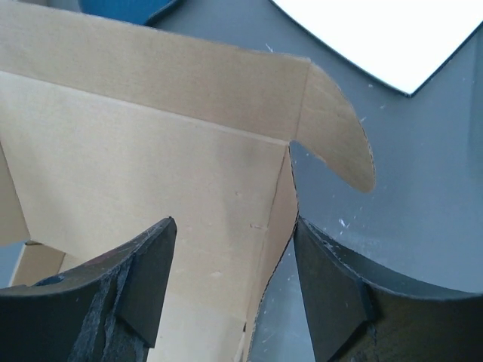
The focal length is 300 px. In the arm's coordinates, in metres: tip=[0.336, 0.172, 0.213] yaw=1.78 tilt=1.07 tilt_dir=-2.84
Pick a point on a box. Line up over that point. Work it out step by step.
Box: at (133, 126)
Going straight down, the gripper lands at: (253, 229)
Offset right in the image ≈ -0.080 m
Offset up in the image ≈ 0.071 m
Image right, in the arm's axes = (cos(yaw), sin(yaw)) = (cos(1.78), sin(1.78)) = (-0.208, 0.978)
Image up, in the arm's axes = (-sin(yaw), cos(yaw)) = (-0.978, -0.208)
Move = offset right × image right + offset up × image up = -0.080 × (-0.208, 0.978) + 0.071 × (-0.978, -0.208) = (-0.053, -0.093) m
Target = tip + move = (0.336, 0.172) + (-0.053, -0.093) = (0.283, 0.079) m
Distance to move = √((-0.053)² + (-0.093)²) = 0.107 m
Lined up already (within 0.02 m)? 0.107 ≥ 0.02, so no
